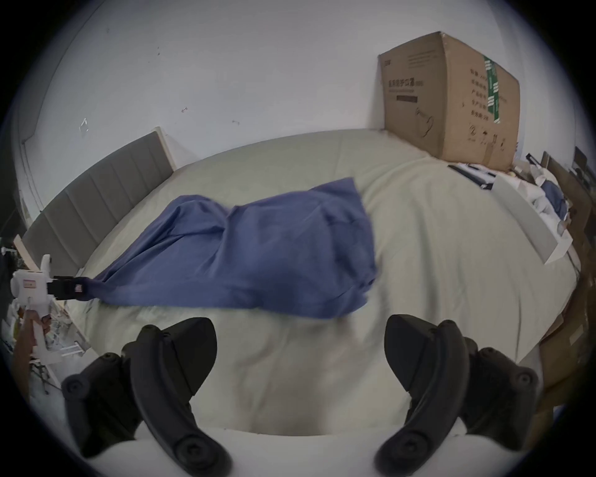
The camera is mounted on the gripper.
From the viewpoint of this photo, the surface at (337,233) is 10 inches away.
From the viewpoint of this photo, the surface at (349,317) is 7 inches away.
From the viewpoint of this photo, the surface at (315,215) is 11 inches away.
From the viewpoint of this photo, the surface at (235,207) is 12 inches away.
From the viewpoint of this photo, the surface at (425,287) is 7 inches away.
From the viewpoint of this photo, the surface at (194,208) is 13 inches away.
